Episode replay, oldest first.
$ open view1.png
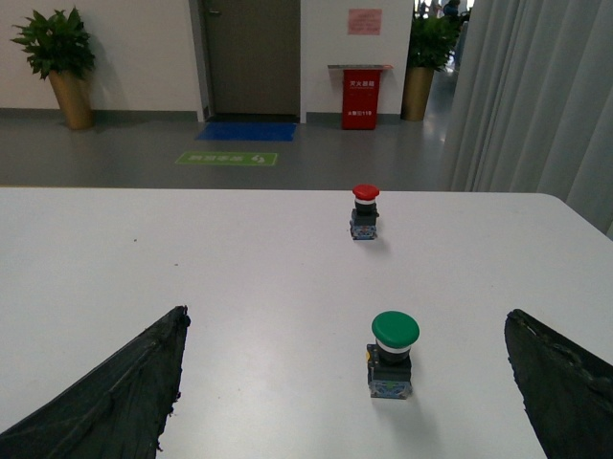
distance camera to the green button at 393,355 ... 300 mm.
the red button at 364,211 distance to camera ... 540 mm.
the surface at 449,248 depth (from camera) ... 543 mm.
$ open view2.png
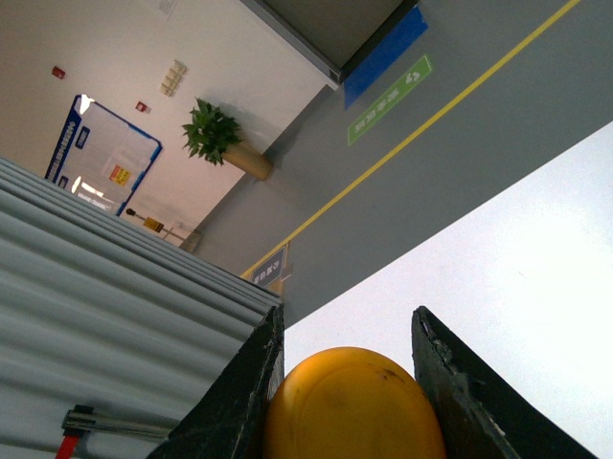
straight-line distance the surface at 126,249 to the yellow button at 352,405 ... 2045 mm.
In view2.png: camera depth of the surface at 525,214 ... 450 mm.
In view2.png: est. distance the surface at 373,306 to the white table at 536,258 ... 247 mm.
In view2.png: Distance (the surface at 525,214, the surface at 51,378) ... 1683 mm.
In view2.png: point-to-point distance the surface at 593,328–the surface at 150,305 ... 1794 mm.
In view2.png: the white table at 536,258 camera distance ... 411 mm.
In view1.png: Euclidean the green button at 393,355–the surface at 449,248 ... 289 mm.
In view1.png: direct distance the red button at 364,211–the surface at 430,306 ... 165 mm.
